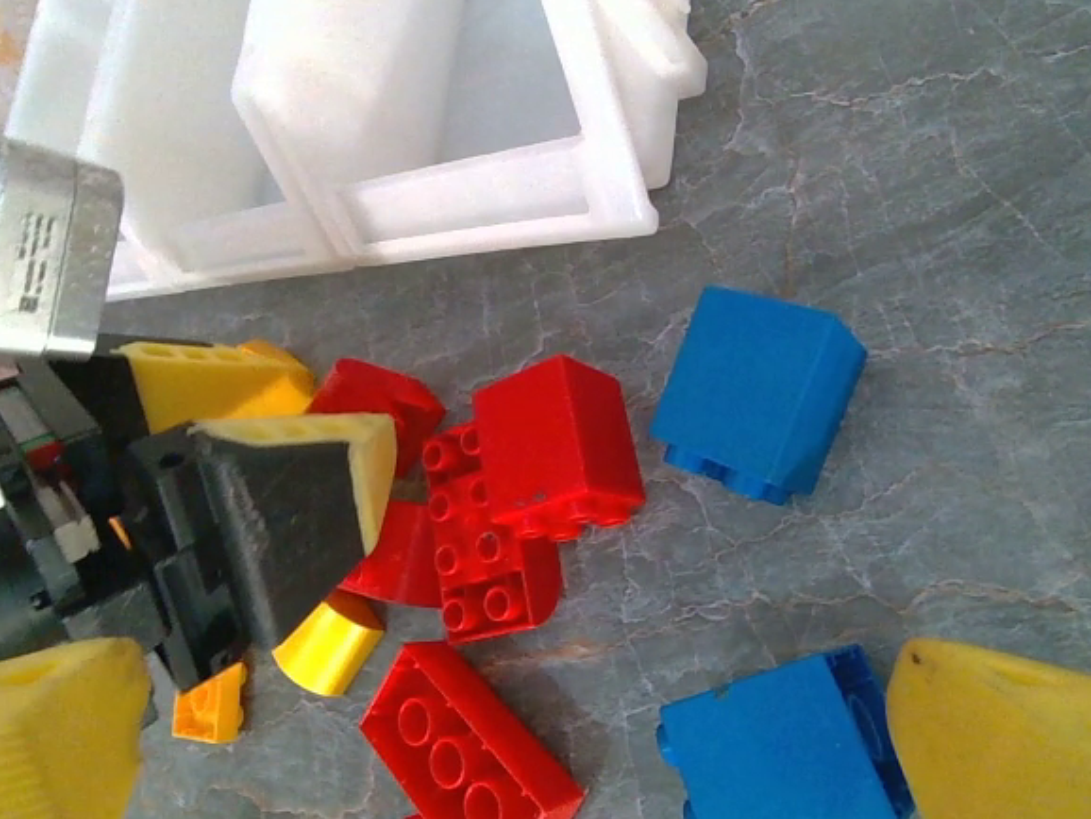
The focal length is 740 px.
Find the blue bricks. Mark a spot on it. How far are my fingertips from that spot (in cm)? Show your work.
Where the fingertips would meet: pixel (520, 675), depth ≈ 9.3 cm
Blue bricks: pixel (755, 395), depth ≈ 16.2 cm
Ahead = object depth - fingertip depth = 16.2 - 9.3 = 6.9 cm
Right of the fingertips ≈ 5.2 cm
Down from the fingertips ≈ -3.6 cm
Total distance = √(ahead² + right² + down²) = √(6.9² + 5.2² + (-3.6)²) = 9.4 cm
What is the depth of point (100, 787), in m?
0.084
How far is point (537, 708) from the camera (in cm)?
21.4
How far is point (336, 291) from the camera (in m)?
0.312
